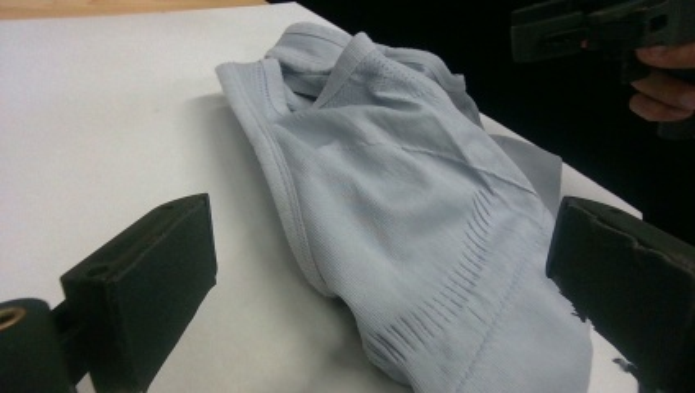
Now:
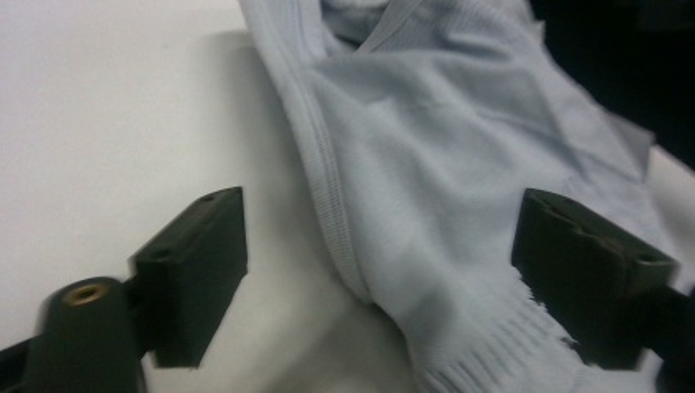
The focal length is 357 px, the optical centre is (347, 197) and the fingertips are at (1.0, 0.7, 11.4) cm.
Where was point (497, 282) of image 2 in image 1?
[425, 272]
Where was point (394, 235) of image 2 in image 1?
[343, 241]
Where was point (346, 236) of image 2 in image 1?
[306, 243]
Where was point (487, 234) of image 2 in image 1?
[414, 237]
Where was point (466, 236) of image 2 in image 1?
[398, 239]
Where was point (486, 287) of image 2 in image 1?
[415, 276]
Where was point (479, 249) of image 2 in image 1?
[409, 248]
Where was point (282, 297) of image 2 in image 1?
[262, 299]
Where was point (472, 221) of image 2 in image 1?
[401, 228]
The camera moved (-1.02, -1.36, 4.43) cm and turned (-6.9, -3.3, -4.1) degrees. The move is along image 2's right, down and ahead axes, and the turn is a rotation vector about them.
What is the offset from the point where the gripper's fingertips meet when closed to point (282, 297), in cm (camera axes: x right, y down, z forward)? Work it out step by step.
Match in image 1: (262, 299)
Lens distortion: small
Corrected for the turn = (262, 299) rotated by (6.9, 3.3, 4.1) degrees = (280, 248)
Parallax in y = 248 - 297 = -49 px
Pixels from centre = 248 - 197 = 51 px
Depth = (focal length * move down - pixels from centre * move ahead) / parallax = (357 * (-1.36) - 51 * 4.43) / (-49) = (-485.52 - 225.93) / (-49) = -711.45 / (-49) = 14.5 cm
Right of the camera = (x - centre x) * depth / focal length = (282 - 347) * 14.5 / 357 = -2.6 cm
Down from the camera = (y - centre y) * depth / focal length = (297 - 197) * 14.5 / 357 = 4.1 cm
Offset = (right, down, depth) - fingertips = (-2.6, 4.1, 14.5) - (1.0, 0.7, 11.4) = (-3.6, 3.4, 3.1) cm
Would the fingertips close on that exact spot? no
